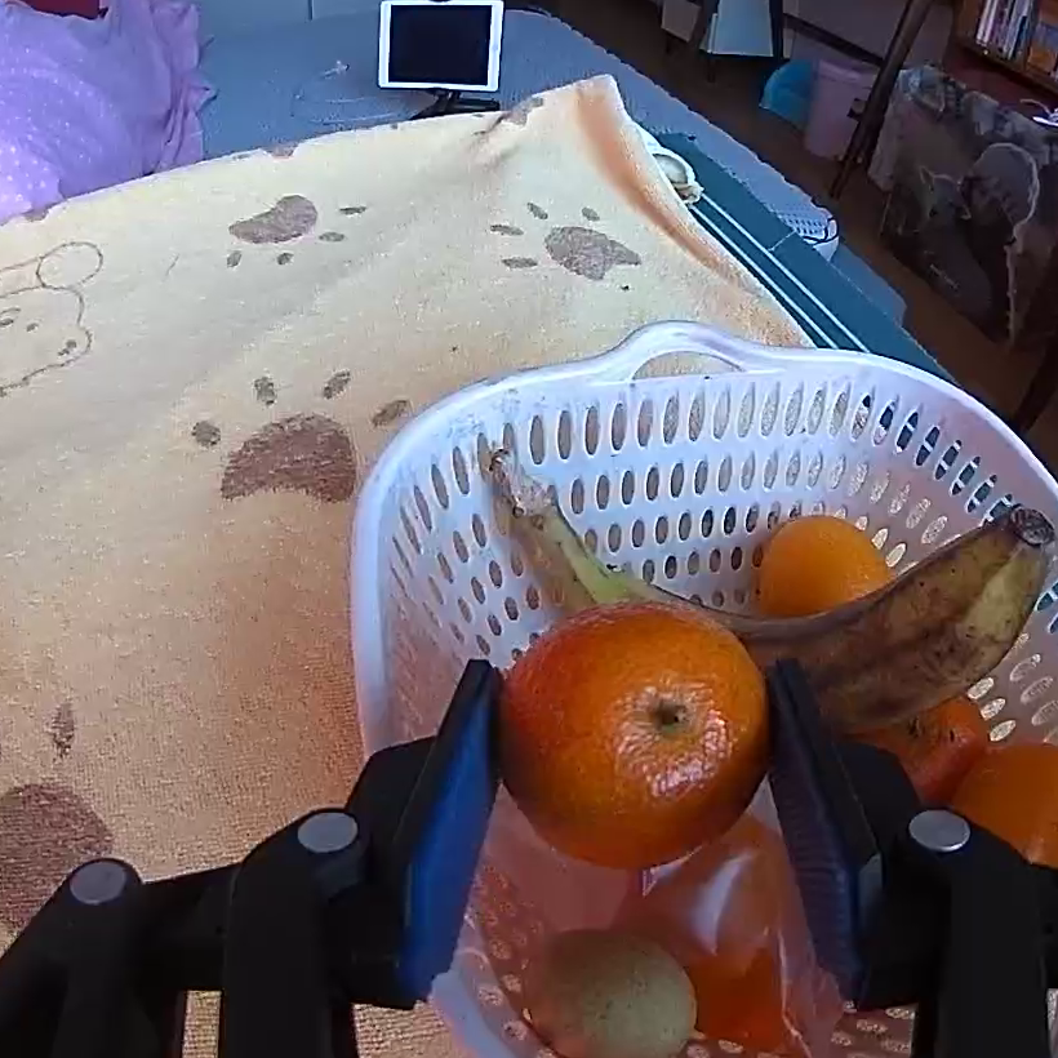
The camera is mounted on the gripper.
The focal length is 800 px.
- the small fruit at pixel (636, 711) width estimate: 3.6 centimeters
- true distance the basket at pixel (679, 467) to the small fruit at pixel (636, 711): 11.5 centimeters
